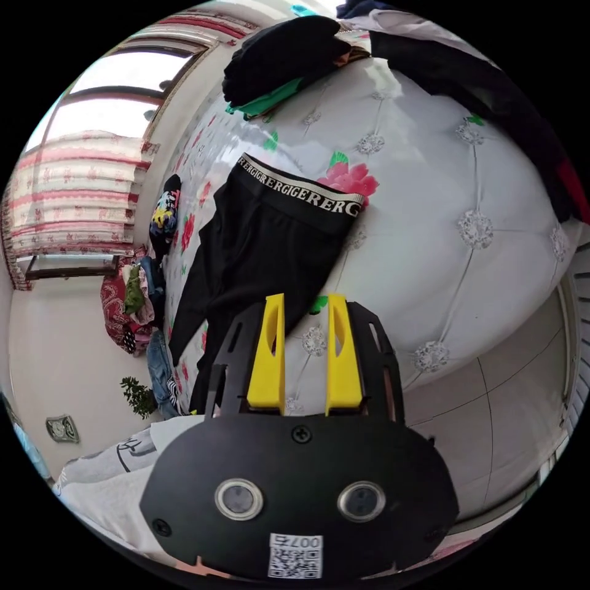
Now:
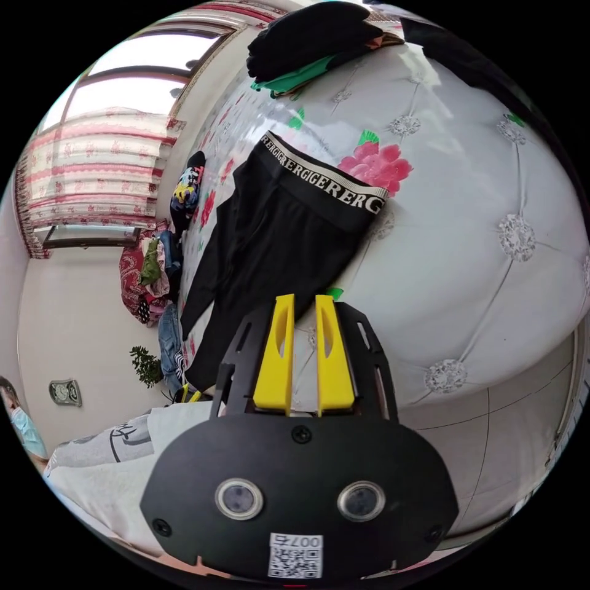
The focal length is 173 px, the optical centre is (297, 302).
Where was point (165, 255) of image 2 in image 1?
[147, 281]
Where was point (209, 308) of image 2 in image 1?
[199, 330]
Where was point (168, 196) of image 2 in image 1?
[145, 221]
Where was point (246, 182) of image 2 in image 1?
[228, 202]
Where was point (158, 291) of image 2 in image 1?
[143, 318]
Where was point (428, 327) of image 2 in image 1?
[407, 317]
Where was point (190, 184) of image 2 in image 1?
[168, 208]
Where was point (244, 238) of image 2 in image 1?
[230, 258]
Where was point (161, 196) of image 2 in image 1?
[138, 222]
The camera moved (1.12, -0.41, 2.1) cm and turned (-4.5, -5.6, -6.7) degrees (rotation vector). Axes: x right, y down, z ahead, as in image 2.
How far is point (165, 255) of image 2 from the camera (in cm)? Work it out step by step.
Same point in image 1: (147, 281)
Lens distortion: too large to triangulate
Depth ≈ 80.7 cm
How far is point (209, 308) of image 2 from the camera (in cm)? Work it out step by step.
Same point in image 1: (199, 330)
Lens distortion: too large to triangulate
Depth ≈ 50.5 cm
